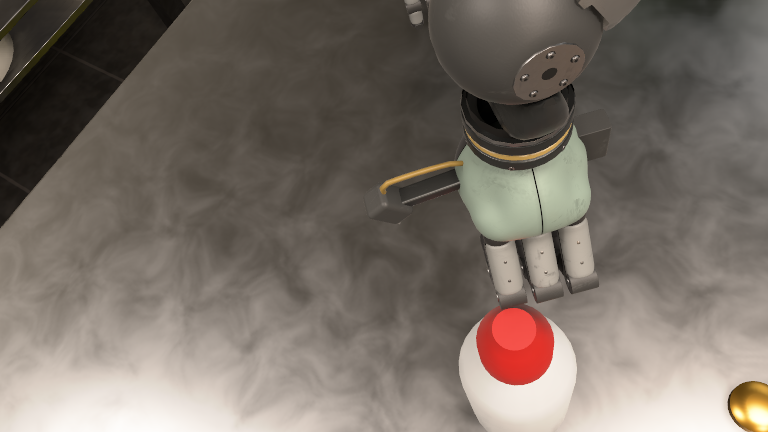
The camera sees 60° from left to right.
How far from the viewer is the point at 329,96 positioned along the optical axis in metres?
0.81

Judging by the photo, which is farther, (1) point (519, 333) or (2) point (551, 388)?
(2) point (551, 388)

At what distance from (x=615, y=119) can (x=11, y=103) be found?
193.5cm

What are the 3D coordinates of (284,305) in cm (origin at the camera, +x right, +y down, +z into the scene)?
(-10.6, 9.5, 70.4)

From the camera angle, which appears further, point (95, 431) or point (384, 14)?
point (384, 14)

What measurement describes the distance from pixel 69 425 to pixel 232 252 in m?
0.24

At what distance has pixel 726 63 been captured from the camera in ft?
2.38

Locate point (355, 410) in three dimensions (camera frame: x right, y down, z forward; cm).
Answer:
(-2.8, 18.9, 64.1)

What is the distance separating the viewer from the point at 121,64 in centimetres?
201.4

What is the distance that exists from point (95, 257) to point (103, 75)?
1416 mm

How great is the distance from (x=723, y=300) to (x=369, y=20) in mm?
529

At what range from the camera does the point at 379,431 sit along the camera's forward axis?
0.63m

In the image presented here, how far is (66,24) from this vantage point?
1.67m

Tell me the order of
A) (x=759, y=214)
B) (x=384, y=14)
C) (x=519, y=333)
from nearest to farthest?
(x=519, y=333), (x=759, y=214), (x=384, y=14)

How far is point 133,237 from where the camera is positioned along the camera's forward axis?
780 mm

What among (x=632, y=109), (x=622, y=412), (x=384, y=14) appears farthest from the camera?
(x=384, y=14)

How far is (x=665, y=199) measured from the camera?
2.204ft

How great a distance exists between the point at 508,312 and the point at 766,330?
0.32 m

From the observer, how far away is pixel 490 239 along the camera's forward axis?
0.40 m

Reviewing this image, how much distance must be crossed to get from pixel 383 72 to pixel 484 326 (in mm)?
451

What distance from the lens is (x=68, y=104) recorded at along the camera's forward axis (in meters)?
1.99

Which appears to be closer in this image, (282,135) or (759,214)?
(759,214)

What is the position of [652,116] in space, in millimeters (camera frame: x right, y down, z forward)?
(291, -108, 715)
